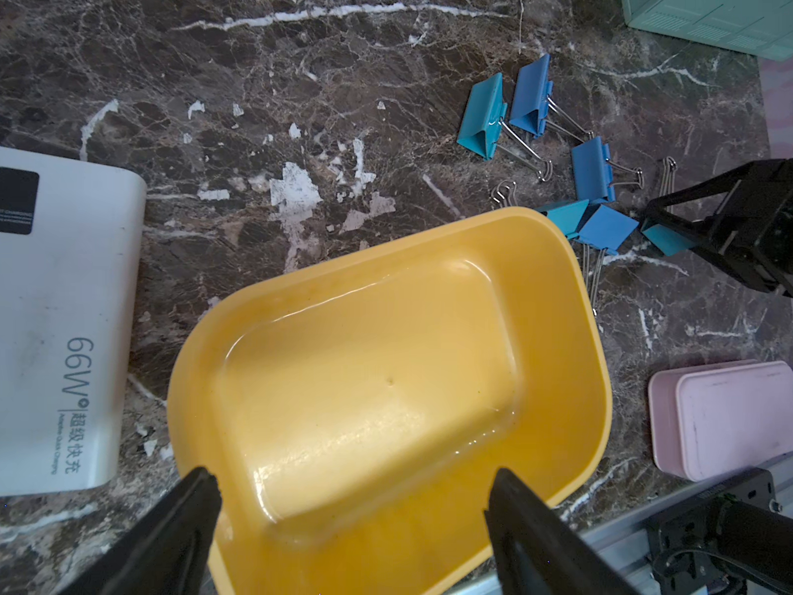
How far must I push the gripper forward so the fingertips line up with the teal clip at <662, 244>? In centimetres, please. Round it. 24 centimetres
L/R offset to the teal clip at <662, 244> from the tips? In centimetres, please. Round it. right by 30 centimetres
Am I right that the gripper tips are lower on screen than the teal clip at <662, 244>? yes
